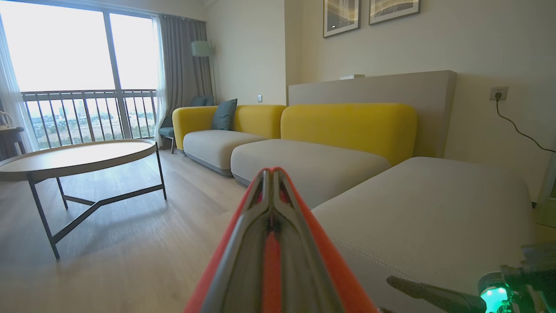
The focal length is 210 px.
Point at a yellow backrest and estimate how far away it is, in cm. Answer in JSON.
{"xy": [369, 127], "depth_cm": 143.5}
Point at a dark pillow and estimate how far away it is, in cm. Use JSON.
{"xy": [223, 118], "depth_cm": 273.6}
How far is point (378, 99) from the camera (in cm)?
164.6
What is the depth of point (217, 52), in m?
3.484
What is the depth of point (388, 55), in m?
1.865
